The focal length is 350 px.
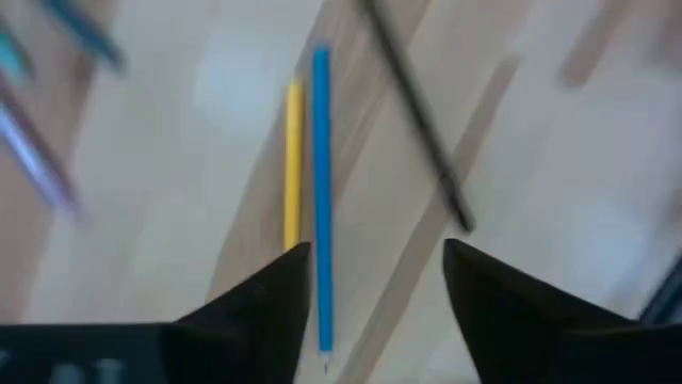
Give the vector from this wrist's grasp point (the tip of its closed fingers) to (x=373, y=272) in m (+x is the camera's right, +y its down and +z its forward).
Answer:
(0.006, 0.023, 0.079)

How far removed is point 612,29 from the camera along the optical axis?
0.541 ft

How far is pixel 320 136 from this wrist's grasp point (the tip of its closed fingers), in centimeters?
8.0

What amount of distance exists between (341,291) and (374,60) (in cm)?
12.2

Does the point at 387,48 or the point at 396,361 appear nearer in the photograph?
the point at 387,48

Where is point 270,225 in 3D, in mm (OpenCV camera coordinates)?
(-39, 16, 182)

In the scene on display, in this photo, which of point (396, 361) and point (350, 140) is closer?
point (350, 140)

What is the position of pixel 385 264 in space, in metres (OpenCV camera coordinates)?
(0.022, 0.037, 0.187)

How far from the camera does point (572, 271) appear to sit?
190 mm

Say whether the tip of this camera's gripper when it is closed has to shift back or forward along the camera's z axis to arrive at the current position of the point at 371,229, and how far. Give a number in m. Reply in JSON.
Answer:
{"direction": "forward", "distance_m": 0.074}

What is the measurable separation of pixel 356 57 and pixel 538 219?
128mm

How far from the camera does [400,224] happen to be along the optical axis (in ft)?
0.60

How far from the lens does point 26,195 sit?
0.581ft

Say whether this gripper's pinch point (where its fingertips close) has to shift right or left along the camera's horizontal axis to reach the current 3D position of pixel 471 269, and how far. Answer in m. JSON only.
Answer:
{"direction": "right", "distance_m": 0.021}

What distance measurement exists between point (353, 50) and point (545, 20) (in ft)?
0.31

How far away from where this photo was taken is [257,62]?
6.53 inches

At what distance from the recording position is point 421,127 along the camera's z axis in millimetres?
173

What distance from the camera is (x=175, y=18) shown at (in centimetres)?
16.2

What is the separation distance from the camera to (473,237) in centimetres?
18.5

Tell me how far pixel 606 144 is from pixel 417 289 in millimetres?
124

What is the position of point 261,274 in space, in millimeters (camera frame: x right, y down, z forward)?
(-19, 19, 80)

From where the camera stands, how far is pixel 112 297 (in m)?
0.19

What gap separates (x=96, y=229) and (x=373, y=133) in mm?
155

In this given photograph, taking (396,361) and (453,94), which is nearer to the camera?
(453,94)

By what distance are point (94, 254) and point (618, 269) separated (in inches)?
11.35
